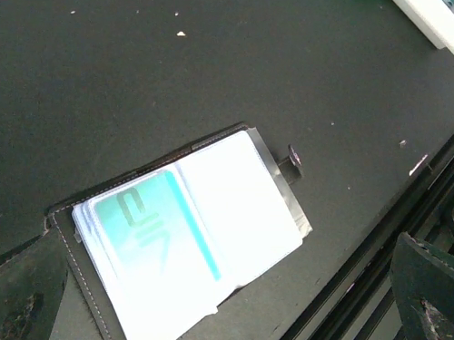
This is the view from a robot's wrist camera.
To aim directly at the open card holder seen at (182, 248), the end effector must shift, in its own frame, down.
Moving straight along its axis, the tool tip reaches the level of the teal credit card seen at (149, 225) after 3.8 in.
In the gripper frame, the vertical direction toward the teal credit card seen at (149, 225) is down.
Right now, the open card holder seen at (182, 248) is 5.3 in from the gripper tips.
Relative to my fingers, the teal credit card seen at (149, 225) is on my left.
